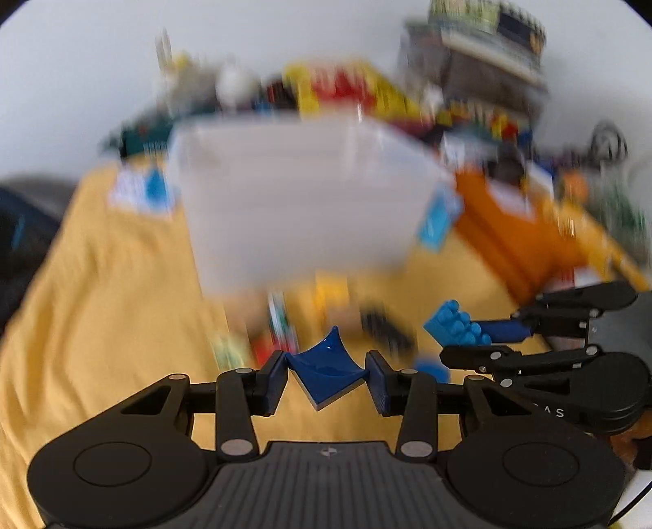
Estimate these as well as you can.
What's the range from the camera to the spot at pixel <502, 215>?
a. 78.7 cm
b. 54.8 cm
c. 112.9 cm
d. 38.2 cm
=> d. 38.2 cm
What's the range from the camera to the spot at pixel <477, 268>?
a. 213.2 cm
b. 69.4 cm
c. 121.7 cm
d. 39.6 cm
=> d. 39.6 cm
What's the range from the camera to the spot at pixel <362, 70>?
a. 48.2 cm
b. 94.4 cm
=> a. 48.2 cm
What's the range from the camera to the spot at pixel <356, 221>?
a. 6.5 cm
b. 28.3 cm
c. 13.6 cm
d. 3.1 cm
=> b. 28.3 cm
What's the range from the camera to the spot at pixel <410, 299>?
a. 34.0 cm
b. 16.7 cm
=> a. 34.0 cm
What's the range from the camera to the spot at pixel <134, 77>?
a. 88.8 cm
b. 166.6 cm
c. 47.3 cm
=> c. 47.3 cm
